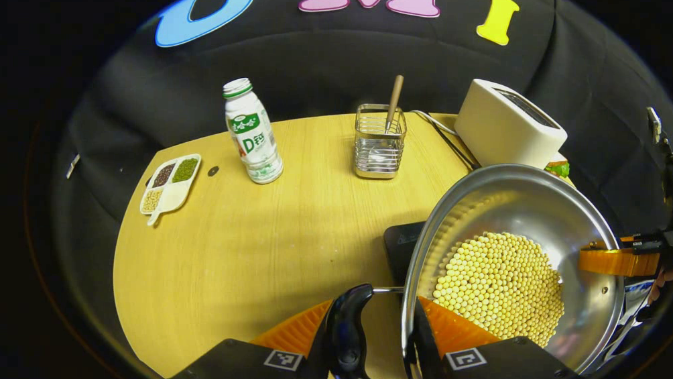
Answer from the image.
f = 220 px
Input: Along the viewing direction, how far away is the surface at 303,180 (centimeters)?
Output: 37.3
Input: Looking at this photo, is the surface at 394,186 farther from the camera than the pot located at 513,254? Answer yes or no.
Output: Yes
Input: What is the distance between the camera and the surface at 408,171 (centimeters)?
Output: 36.8
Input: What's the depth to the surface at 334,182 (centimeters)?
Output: 36.2
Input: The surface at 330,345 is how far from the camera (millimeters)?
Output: 82
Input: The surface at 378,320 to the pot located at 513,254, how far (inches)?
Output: 7.0
